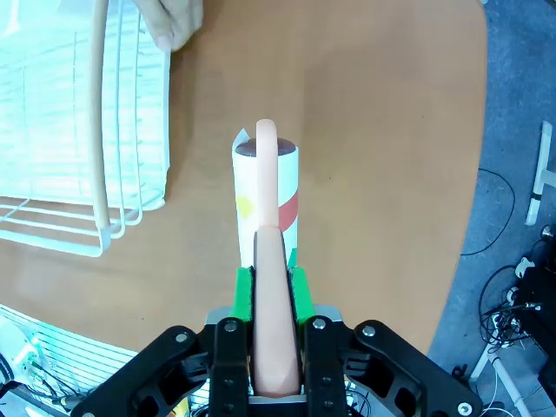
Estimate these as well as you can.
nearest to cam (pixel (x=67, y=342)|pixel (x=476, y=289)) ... Pixel (x=67, y=342)
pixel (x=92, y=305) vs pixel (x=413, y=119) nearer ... Pixel (x=413, y=119)
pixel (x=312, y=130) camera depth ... 0.342 meters
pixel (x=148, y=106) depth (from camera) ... 0.338 meters
